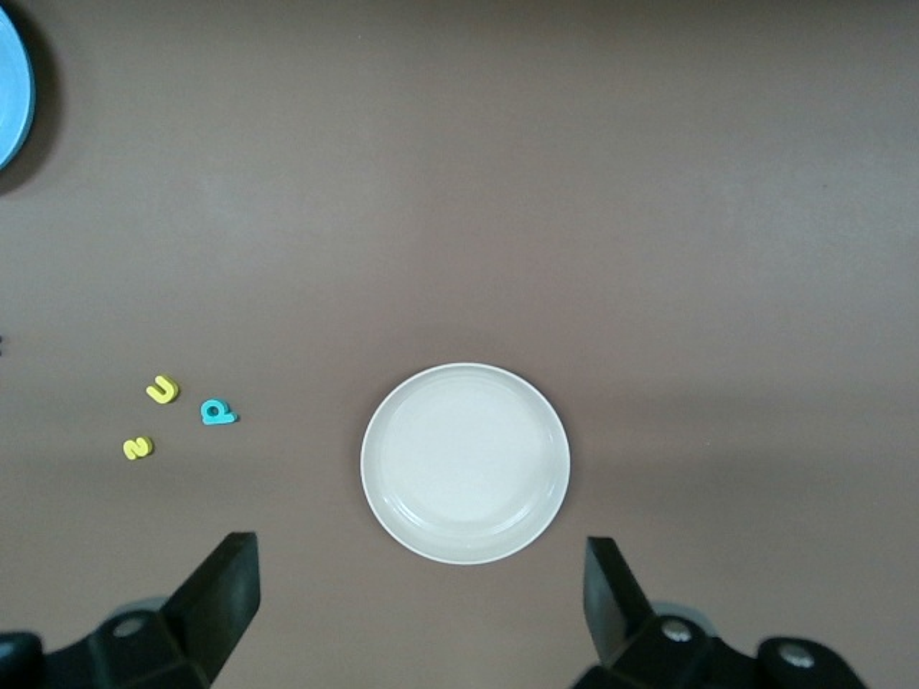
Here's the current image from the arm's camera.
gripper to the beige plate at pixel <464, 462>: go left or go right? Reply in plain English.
Relative to the gripper, the beige plate at pixel <464, 462> is on the right.

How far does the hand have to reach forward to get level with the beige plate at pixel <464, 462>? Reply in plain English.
The beige plate at pixel <464, 462> lies ahead of the gripper tips, along the gripper axis, by 37.0 cm.

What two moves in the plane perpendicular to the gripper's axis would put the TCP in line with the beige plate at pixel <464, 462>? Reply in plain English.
The alignment correction needed for the beige plate at pixel <464, 462> in gripper coordinates is 1.6 cm to the right and 9.7 cm down.

